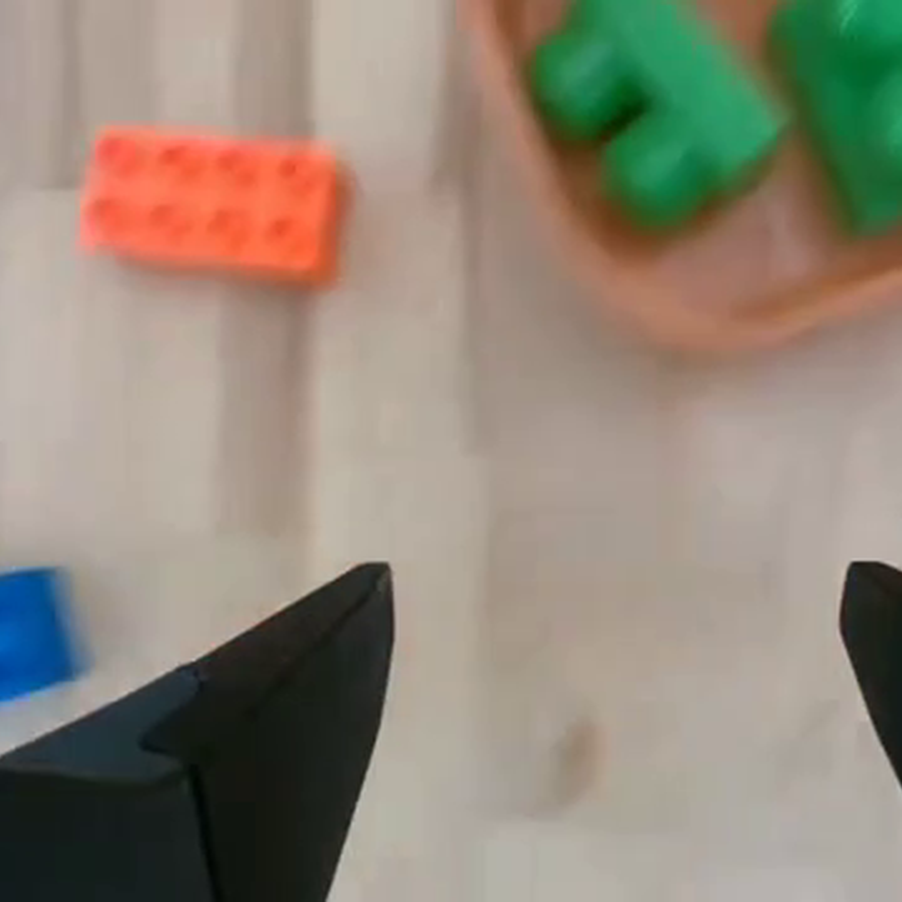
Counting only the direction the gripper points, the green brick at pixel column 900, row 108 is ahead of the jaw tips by 10.1 centimetres.
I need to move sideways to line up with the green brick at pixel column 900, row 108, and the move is 7.1 centimetres right.
